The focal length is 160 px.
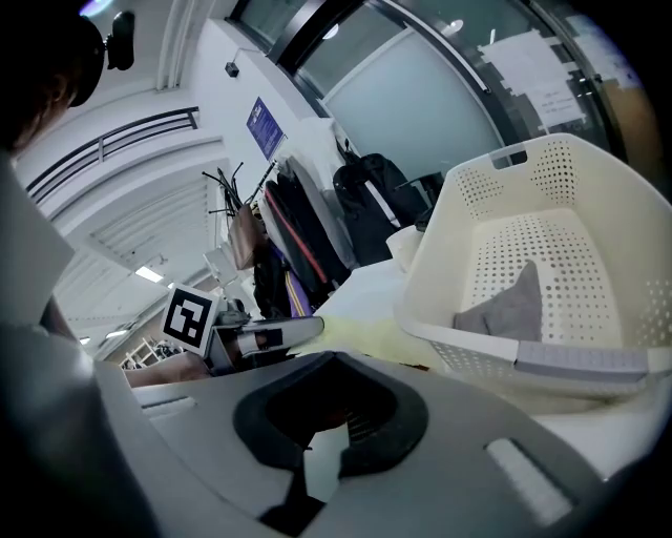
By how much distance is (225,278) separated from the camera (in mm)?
1677

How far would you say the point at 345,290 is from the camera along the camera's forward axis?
492mm

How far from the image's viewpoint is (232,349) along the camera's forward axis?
0.14 m

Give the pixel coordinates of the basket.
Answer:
(494, 199)

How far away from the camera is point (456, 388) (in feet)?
0.15

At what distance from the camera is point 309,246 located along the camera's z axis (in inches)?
32.24

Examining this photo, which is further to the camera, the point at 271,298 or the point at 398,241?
the point at 271,298

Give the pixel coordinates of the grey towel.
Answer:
(512, 305)

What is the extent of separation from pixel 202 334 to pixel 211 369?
0.124 ft

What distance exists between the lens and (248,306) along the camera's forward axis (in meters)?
1.82

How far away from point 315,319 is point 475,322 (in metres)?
0.22

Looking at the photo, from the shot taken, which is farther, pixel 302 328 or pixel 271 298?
pixel 271 298

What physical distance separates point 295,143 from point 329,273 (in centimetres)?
77.1

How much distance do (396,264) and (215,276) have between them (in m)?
2.02

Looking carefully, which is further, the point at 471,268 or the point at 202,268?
the point at 202,268

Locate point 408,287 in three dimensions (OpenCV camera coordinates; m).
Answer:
(0.067, 0.014, 0.137)

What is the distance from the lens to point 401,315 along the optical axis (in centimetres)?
11.9

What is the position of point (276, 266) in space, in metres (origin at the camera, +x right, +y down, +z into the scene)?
(-0.320, -0.031, 0.839)

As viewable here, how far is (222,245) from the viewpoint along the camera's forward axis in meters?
1.69
